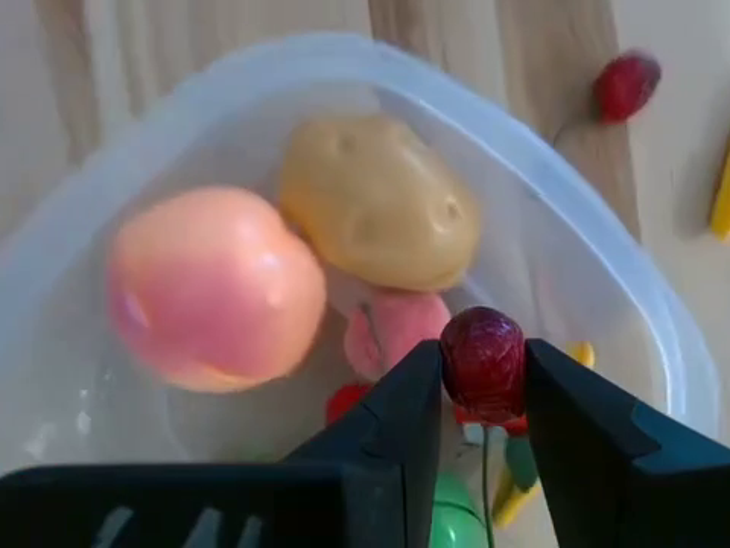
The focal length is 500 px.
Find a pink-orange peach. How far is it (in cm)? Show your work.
Position in the image: (216, 297)
Endpoints: (183, 193), (248, 386)
Apparent size = √((248 - 183)² + (386 - 193)²) = 204 px
Real size ≈ 4.8 cm
Depth = focal length · real size / apparent size = 500 · 4.8 / 204 = 11.8 cm
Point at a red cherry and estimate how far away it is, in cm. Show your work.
Position in the image: (484, 344)
Endpoints: (482, 306), (482, 420)
Apparent size = 420 - 306 = 114 px
Real size ≈ 2.2 cm
Depth = focal length · real size / apparent size = 500 · 2.2 / 114 = 9.6 cm
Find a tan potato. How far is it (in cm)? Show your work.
Position in the image: (379, 204)
Endpoints: (300, 126), (457, 283)
Apparent size = √((457 - 300)² + (283 - 126)²) = 222 px
Real size ≈ 5.7 cm
Depth = focal length · real size / apparent size = 500 · 5.7 / 222 = 12.8 cm
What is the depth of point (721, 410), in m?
0.183
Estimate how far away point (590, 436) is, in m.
0.070
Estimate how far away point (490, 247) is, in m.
0.169
